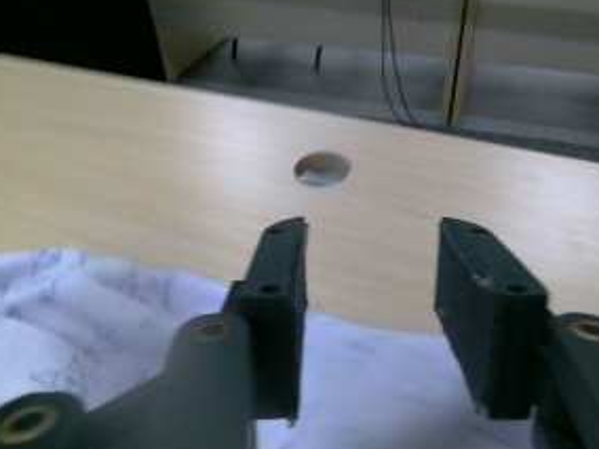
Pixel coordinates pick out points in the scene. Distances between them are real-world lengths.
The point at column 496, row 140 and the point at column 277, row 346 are 60.6 in apart.
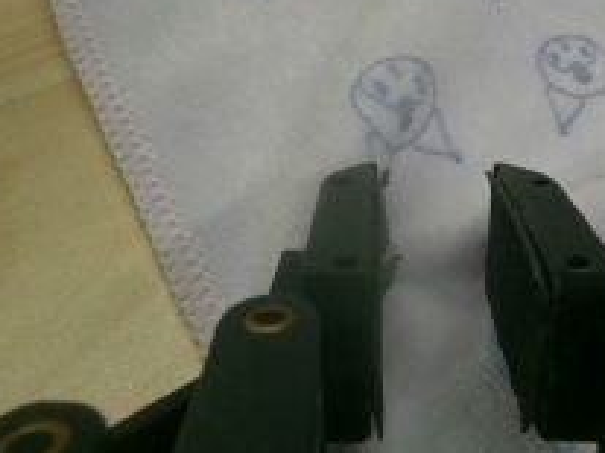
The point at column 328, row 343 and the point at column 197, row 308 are 1.0 in apart.
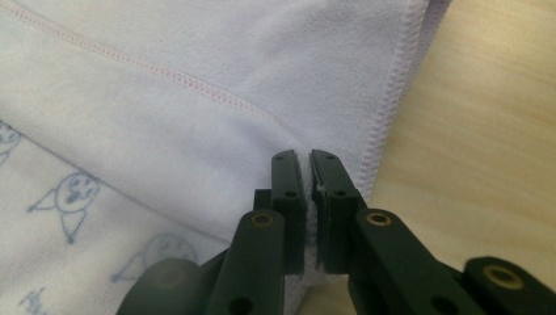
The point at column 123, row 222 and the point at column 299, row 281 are 2.9 in apart.
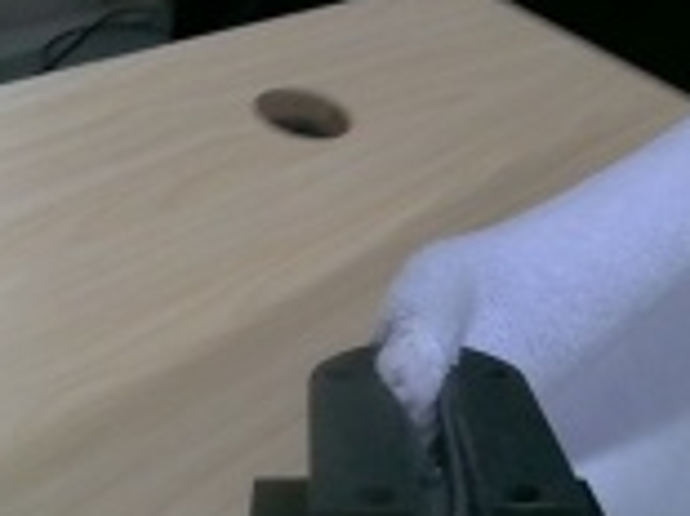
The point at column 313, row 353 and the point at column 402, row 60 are 10.6 in apart.
